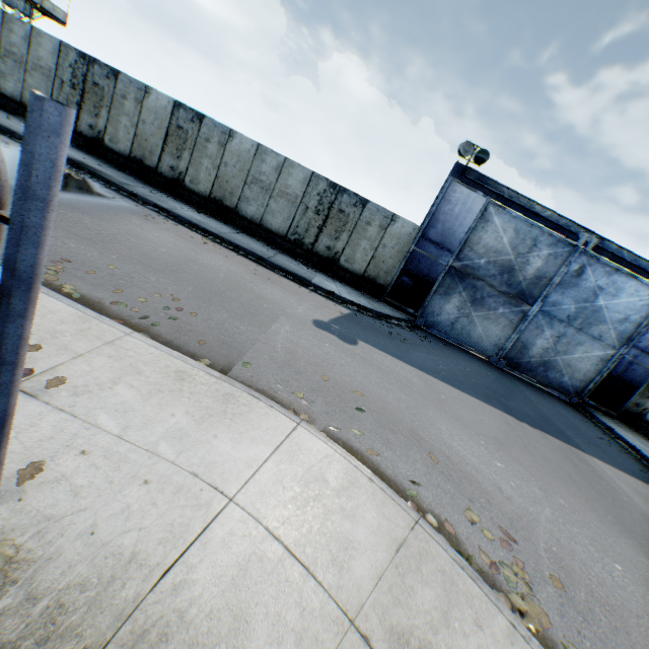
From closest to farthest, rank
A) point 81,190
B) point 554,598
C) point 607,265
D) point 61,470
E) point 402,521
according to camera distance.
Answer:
point 61,470 → point 402,521 → point 554,598 → point 81,190 → point 607,265

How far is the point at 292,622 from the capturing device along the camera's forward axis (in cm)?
203

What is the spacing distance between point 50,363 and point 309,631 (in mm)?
3013

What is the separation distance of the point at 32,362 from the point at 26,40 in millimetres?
17817

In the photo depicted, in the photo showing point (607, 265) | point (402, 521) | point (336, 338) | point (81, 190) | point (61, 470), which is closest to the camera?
point (61, 470)

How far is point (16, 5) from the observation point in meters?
25.2

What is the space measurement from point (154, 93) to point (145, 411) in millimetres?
14927

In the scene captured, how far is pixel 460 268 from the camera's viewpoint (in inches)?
529

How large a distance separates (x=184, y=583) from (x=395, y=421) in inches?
159

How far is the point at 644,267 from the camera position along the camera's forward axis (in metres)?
12.9

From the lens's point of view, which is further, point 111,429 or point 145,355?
point 145,355

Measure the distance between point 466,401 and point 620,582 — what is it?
4.09 m

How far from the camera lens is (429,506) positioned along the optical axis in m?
3.91

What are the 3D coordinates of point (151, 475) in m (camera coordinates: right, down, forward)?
(-1.31, 1.14, 2.46)

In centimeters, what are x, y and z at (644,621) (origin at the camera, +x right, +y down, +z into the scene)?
(379, 351, 384)

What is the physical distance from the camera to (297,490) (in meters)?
2.96

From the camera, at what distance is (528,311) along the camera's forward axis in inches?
536

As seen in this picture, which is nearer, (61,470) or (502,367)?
(61,470)

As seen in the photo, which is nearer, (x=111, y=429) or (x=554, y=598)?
(x=111, y=429)

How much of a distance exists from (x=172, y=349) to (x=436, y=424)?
15.5 feet

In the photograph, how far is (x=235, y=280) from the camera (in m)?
8.20

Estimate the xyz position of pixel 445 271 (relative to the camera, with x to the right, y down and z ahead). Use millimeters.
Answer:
(5044, -2216, 13508)

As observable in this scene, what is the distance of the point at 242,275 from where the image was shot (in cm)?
888
